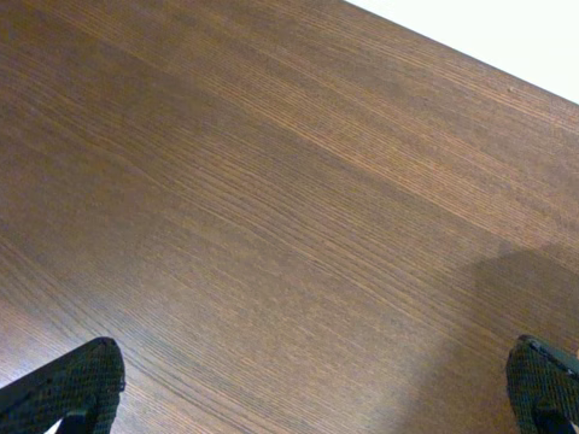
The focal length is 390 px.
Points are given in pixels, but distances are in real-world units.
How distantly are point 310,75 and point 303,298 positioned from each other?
0.726ft

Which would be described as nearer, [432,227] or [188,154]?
[432,227]

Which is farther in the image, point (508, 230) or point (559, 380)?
point (508, 230)

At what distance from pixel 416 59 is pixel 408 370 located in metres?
0.300

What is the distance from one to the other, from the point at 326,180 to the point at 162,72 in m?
0.206

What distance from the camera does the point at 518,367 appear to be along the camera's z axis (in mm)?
87

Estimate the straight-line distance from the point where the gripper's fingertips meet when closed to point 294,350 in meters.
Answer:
0.281

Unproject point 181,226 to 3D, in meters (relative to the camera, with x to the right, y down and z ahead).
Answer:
(-0.105, 0.009, 0.391)

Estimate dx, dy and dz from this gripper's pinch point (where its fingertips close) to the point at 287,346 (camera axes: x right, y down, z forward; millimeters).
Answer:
(-7, 86, 268)

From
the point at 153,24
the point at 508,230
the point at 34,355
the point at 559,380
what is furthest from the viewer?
the point at 153,24

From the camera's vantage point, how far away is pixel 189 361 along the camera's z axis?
37.3cm

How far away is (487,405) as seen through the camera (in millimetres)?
333

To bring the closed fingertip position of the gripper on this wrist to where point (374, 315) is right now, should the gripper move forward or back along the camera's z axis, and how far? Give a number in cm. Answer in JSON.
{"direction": "forward", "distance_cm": 26.1}

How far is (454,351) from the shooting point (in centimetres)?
34.3

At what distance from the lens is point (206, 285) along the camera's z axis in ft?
1.247

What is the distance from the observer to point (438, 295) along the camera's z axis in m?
0.351

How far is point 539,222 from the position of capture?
348 millimetres

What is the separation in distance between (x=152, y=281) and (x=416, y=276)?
252mm

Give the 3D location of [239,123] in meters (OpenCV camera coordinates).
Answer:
(-0.049, -0.094, 0.398)

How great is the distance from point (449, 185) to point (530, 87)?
5.02 inches

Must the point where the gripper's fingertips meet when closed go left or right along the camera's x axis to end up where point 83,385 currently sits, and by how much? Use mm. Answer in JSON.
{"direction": "left", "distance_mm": 48}

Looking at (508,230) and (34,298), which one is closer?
(508,230)

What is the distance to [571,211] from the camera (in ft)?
1.132

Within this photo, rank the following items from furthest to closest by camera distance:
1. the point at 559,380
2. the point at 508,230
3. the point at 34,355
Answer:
the point at 34,355 > the point at 508,230 > the point at 559,380

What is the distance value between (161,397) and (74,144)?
268mm

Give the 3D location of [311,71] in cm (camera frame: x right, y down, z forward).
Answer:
(2.3, -14.7, 39.5)

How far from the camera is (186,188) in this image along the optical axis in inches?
15.59
